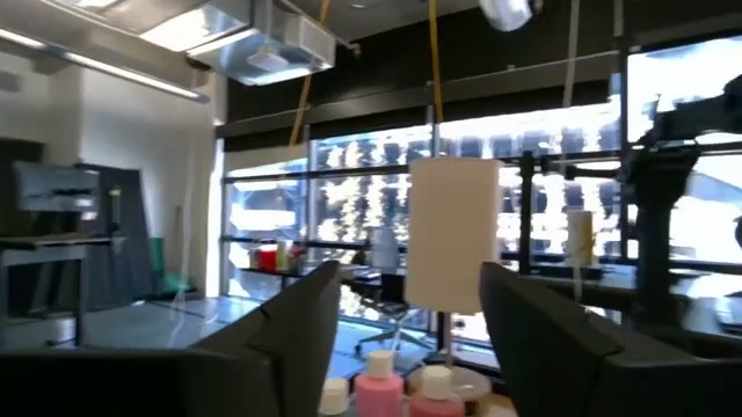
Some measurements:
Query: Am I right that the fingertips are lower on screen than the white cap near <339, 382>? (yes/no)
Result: no
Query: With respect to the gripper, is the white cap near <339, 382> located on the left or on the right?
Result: left
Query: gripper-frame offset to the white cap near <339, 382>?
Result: 4.2 cm left / 19.9 cm down / 16.2 cm forward
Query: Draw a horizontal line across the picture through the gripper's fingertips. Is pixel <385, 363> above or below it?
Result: below
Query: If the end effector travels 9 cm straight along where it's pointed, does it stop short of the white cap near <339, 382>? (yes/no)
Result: yes
